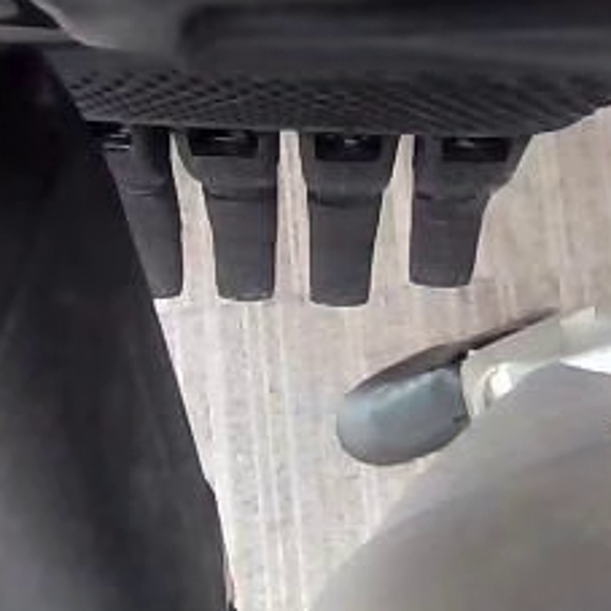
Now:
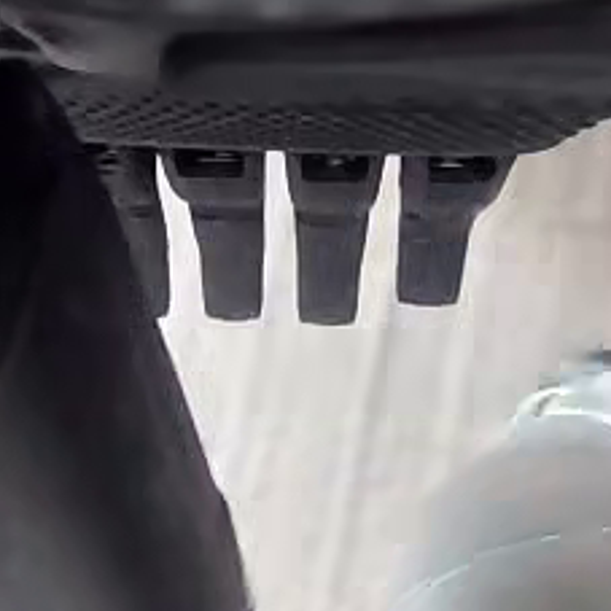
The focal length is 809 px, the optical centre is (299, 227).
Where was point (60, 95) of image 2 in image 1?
on the gripper
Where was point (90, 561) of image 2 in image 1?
on the gripper
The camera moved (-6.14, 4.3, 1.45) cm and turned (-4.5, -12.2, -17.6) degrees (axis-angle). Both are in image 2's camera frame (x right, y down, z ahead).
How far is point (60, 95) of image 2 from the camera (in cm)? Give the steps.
Match in image 1: it moves with the camera, so can't triangulate
Depth: about 7.7 cm
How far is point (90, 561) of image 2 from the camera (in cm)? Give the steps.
Match in image 1: it moves with the camera, so can't triangulate
Depth: about 5.9 cm
